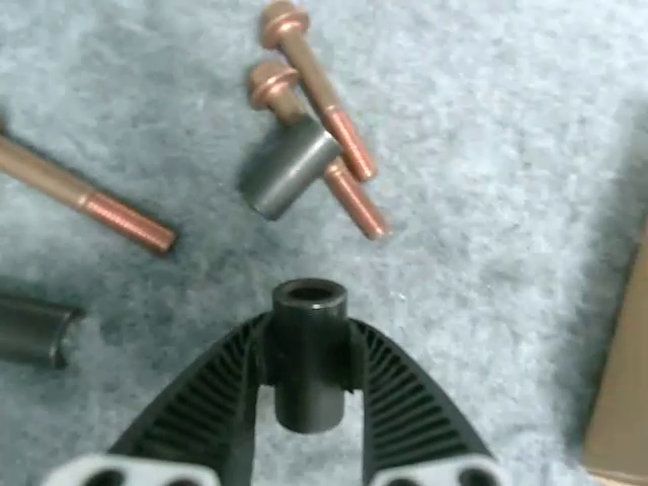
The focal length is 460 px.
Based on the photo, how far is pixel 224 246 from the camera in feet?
0.492

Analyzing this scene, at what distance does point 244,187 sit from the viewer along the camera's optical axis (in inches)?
5.81

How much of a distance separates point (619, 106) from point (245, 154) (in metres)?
0.173

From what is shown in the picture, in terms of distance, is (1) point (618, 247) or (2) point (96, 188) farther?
(1) point (618, 247)

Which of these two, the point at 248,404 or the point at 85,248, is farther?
the point at 85,248

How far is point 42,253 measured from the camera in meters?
0.138

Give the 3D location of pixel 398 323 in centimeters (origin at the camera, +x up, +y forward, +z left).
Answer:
(-2.7, 15.5, -2.1)

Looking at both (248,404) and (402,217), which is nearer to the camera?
(248,404)

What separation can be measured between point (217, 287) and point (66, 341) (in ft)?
0.146

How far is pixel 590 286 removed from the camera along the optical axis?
0.177 m

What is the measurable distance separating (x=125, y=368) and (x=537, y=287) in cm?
14.3

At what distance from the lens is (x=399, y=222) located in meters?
0.167

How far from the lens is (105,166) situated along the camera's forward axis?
0.149 meters

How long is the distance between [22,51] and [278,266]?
11.4 centimetres

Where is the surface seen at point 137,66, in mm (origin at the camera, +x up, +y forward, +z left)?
(62, 162, 70)

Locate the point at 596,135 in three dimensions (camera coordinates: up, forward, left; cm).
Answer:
(4.8, 20.3, -11.6)

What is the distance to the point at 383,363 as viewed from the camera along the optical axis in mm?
106

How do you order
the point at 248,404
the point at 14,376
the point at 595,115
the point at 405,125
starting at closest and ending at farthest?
the point at 248,404 < the point at 14,376 < the point at 405,125 < the point at 595,115

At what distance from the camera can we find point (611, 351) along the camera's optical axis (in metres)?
0.169

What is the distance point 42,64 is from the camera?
6.07 inches

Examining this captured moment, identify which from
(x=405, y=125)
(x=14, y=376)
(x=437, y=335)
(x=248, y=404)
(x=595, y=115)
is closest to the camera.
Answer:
(x=248, y=404)

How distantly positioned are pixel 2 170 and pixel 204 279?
67mm

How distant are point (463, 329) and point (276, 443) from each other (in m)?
0.072
